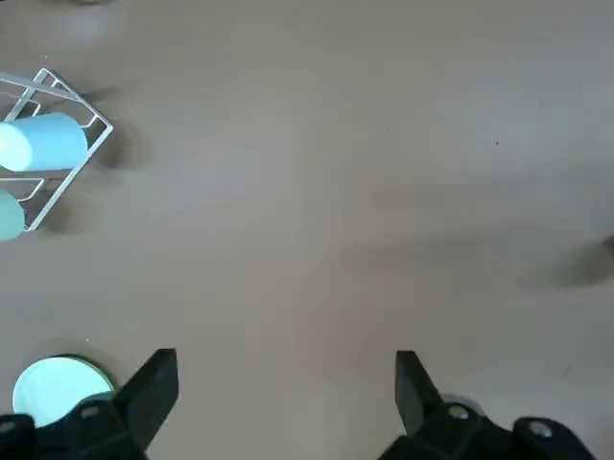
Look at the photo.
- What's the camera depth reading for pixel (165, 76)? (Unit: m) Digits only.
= 0.578
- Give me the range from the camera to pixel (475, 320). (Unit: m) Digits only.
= 0.612
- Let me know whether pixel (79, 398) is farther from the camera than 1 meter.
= No
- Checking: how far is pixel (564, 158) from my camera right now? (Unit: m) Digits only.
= 0.570
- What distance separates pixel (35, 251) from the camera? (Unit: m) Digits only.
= 0.630
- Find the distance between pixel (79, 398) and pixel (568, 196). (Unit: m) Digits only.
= 0.896
